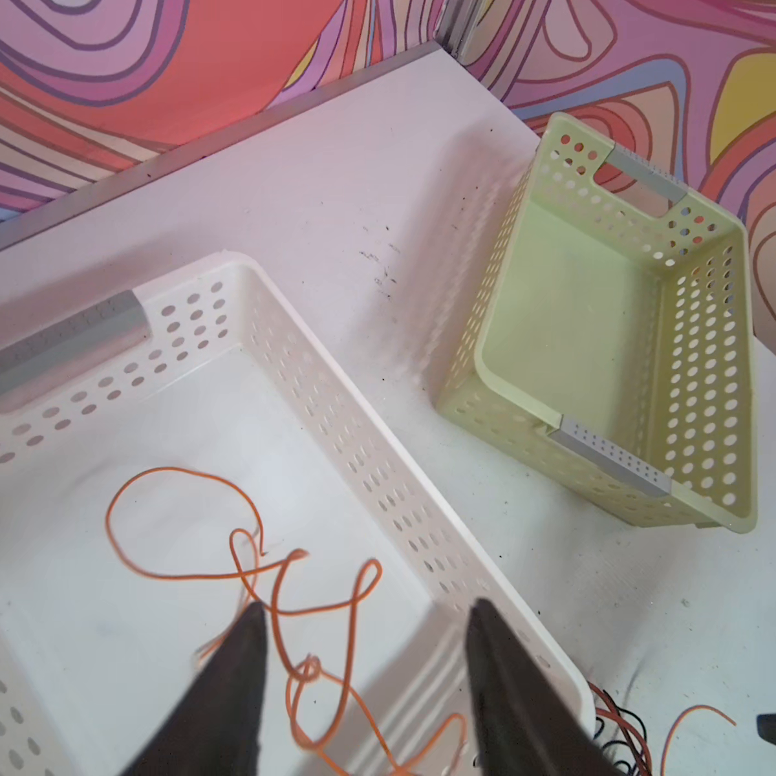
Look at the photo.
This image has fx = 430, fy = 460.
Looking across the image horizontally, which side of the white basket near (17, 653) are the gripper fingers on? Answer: right
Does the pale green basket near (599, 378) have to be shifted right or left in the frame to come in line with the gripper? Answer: left
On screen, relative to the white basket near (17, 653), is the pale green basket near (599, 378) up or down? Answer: up
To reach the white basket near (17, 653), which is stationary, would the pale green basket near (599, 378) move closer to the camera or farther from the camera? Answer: closer
